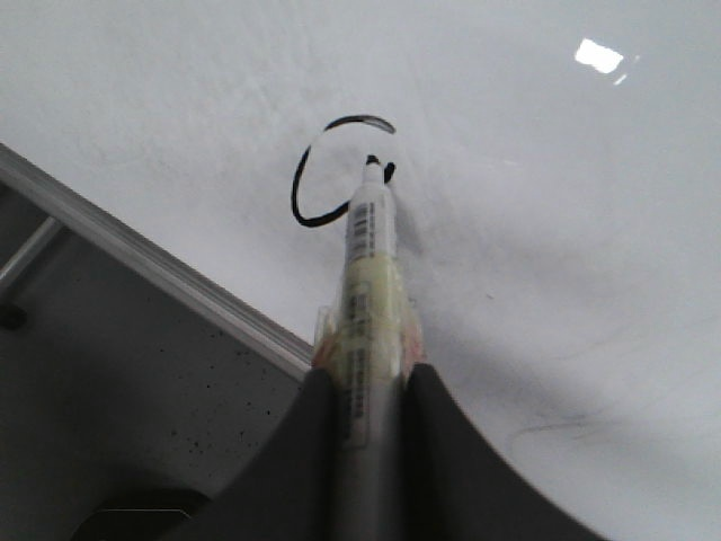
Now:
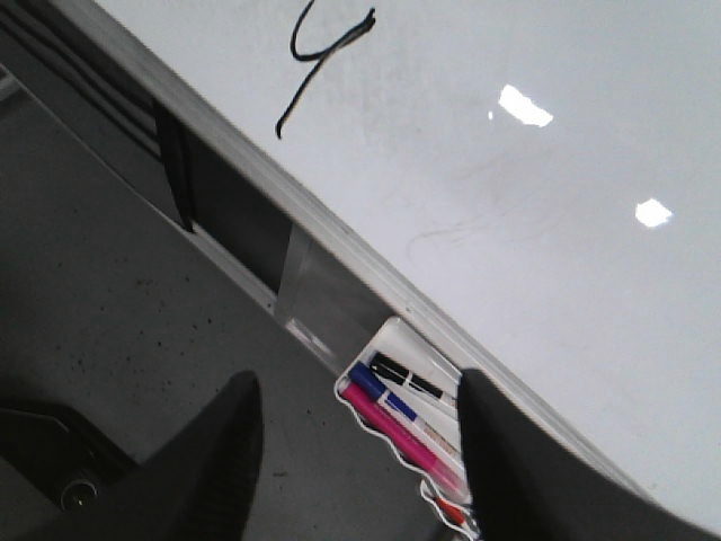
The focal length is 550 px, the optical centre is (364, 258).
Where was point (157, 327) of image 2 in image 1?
[262, 395]
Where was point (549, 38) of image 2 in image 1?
[678, 158]
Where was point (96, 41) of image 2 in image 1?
[78, 231]
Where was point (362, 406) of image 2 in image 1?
out of view
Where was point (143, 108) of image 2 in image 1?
hidden
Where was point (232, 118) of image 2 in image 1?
[247, 299]
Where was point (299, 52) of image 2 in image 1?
[304, 215]
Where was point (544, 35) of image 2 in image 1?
[669, 154]
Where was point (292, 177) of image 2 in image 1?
hidden
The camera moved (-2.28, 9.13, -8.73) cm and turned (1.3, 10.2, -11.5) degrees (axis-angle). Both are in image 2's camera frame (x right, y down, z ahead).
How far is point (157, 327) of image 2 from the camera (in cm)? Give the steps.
In image 1: (262, 395)
Lens distortion: small
Corrected for the turn = (262, 395) rotated by (-1.3, -10.2, 11.5) degrees = (127, 382)
Disparity in y = 382 − 327 = 55 px
Pixels from centre = 382 − 258 = 124 px
Depth = (focal length × move down − pixels from centre × move ahead) / disparity = (550 × 9.13 − 124 × (-8.73)) / 55 = (5021.5 − (-1082.52)) / 55 = 6104.02 / 55 = 111.0 cm
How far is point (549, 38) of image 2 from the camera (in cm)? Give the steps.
In image 1: (678, 158)
Lens distortion: small
Corrected for the turn = (678, 158) rotated by (-1.3, -10.2, 11.5) degrees = (570, 228)
Disparity in y = 228 − 38 = 190 px
Pixels from centre = 228 − 258 = -30 px
Depth = (focal length × move down − pixels from centre × move ahead) / disparity = (550 × 9.13 − (-30) × (-8.73)) / 190 = (5021.5 − 261.9) / 190 = 4759.6 / 190 = 25.1 cm
